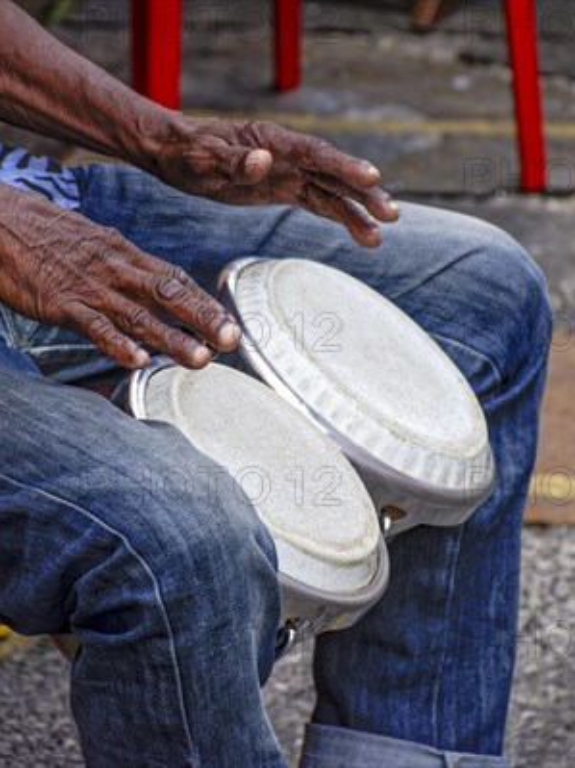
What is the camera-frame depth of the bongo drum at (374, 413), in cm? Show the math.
Opposite edges: (238, 259), (459, 526)
Physical span parallel to the image plane ≈ 20.5 cm
Span in pixels = sqrt((459 - 238)^2 + (526 - 259)^2) = 347 px
Focal length ≈ 3770 px
Distance from the camera = focal length * physical span / span in pixels = 3770 * 20.5 / 347 = 222.7 cm
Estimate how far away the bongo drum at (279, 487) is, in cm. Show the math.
Opposite edges: (161, 359), (335, 631)
Physical span parallel to the image plane ≈ 18.5 cm
Span in pixels = sqrt((335 - 161)^2 + (631 - 359)^2) = 323 px
Distance from the camera = focal length * physical span / span in pixels = 3770 * 18.5 / 323 = 215.9 cm
